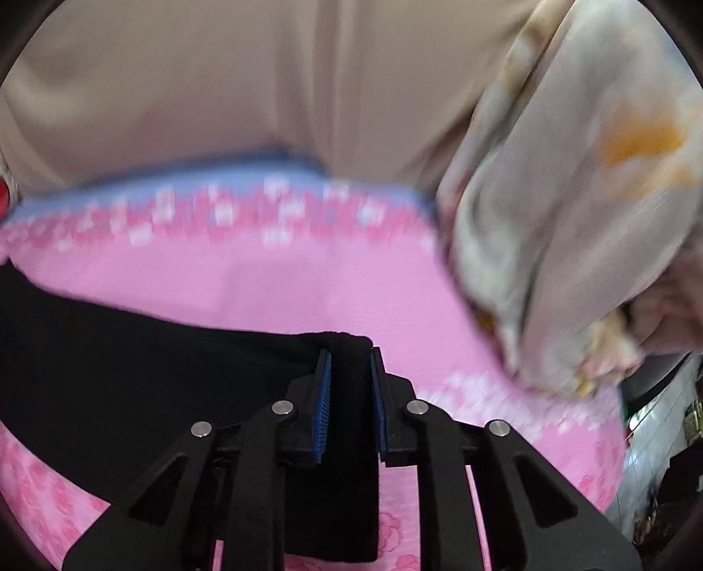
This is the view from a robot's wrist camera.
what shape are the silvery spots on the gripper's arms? they're round, like little discs.
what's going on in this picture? a gripper is holding the end of a black piece of fabric over a pink patterned sheet, with a beige surface behind it and a pale patterned cloth bunched up on the right.
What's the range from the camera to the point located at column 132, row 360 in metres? 0.156 meters
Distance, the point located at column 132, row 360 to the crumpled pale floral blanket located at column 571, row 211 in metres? 0.404 meters
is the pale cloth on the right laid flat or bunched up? bunched up
